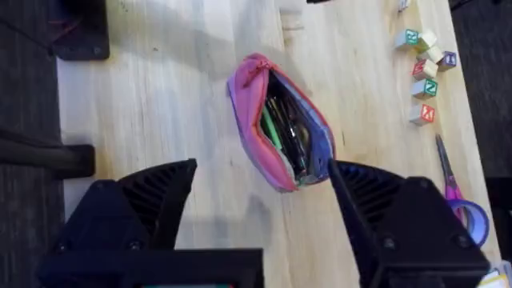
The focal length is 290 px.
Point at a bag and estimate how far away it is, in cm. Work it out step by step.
Pixel: (286, 137)
Opposite edges: (235, 72), (320, 180)
Size in the image = sqrt((320 - 235)^2 + (180 - 72)^2) = 137 px
Actual size: about 21.8 cm
Depth = focal length * actual size / size in the image = 290 * 21.8 / 137 = 46.1 cm
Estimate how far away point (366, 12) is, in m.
0.59
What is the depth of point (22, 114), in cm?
117.2
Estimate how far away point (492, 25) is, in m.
2.00
